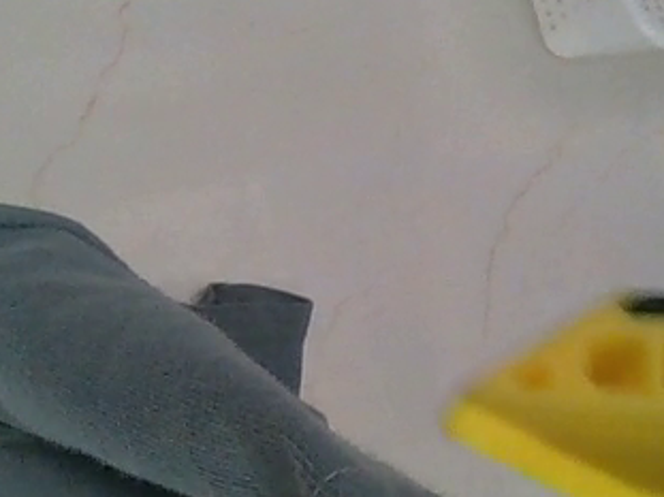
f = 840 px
Looking through the camera, pixel (364,284) is about 47.4 cm away.
Measured from the camera, pixel (176,461) is 10.1 cm away.
The actual distance between pixel (58,60) and pixel (609,18) is close to 31.9 cm.
Measured from the camera, pixel (479,310) sits behind pixel (58,60) by 9.1 cm.
Comparing how far pixel (351,37) and pixel (75,13) are from the camera, the nearer is pixel (75,13).
